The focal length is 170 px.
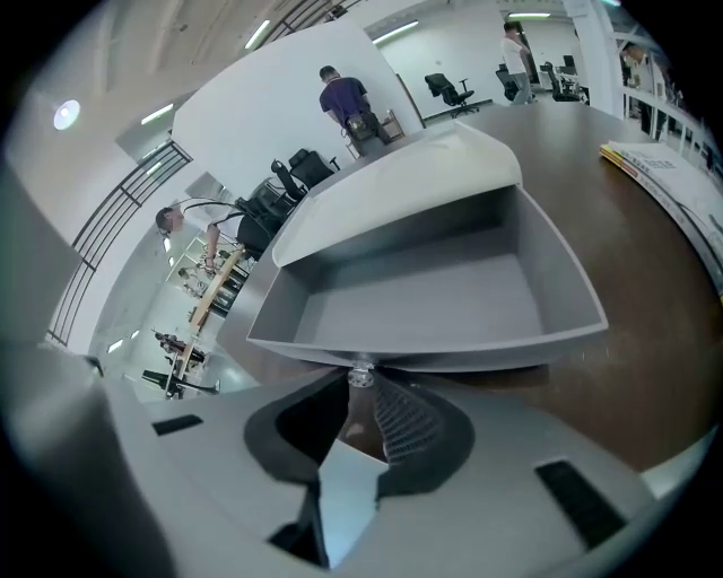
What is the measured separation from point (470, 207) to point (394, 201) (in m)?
0.07

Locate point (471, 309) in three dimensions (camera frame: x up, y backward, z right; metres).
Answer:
(-0.017, -0.111, 0.080)

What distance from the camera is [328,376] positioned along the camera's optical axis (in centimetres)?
8.7

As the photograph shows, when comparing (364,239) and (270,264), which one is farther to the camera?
(270,264)

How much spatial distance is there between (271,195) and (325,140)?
4.184 feet

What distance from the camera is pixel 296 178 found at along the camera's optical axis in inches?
94.13

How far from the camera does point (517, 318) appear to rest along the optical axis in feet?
0.29

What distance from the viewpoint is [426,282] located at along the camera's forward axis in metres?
0.14

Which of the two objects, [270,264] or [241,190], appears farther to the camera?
[241,190]

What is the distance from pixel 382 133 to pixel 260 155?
89.36 inches

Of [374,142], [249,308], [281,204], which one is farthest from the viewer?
[281,204]

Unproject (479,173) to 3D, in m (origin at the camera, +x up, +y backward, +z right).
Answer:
(0.071, -0.082, 0.074)

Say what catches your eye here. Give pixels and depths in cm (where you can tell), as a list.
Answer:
- box (395,169): 14.8 cm
- drawer (452,352)

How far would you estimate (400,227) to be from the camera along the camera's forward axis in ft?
0.54

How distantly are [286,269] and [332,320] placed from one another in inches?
3.50

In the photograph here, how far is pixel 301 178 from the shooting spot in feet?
7.63

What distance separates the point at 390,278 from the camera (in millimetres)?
170

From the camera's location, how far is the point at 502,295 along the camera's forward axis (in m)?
0.10
